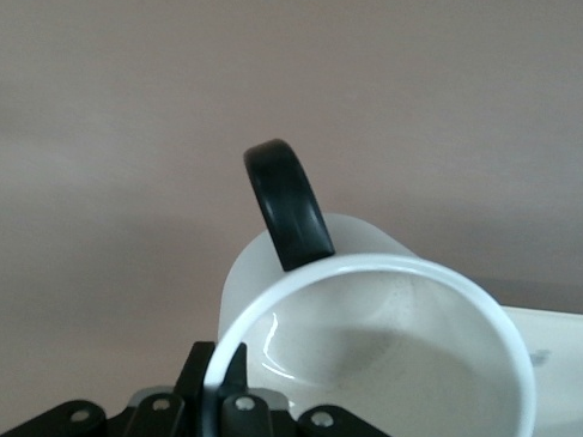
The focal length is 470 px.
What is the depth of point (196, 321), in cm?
41.2
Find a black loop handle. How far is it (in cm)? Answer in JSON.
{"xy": [285, 198], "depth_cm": 13.1}
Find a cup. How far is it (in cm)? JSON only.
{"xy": [352, 323], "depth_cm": 20.8}
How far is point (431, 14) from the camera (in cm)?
39.5
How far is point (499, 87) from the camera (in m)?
0.396
